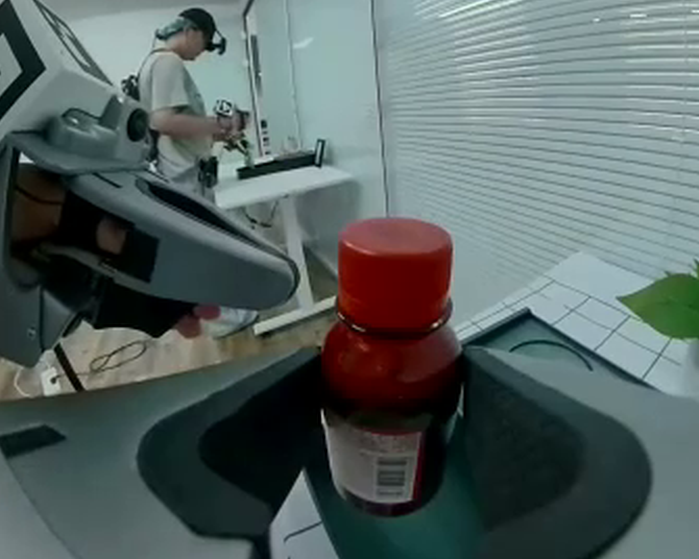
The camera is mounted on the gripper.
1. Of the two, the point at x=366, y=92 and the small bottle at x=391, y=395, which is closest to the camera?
small bottle at x=391, y=395
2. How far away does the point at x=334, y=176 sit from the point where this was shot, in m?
1.480
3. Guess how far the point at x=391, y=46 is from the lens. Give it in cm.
87.0
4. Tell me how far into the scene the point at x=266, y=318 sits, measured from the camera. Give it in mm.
1821
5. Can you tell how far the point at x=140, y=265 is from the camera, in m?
0.123
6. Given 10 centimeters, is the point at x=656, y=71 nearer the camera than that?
No
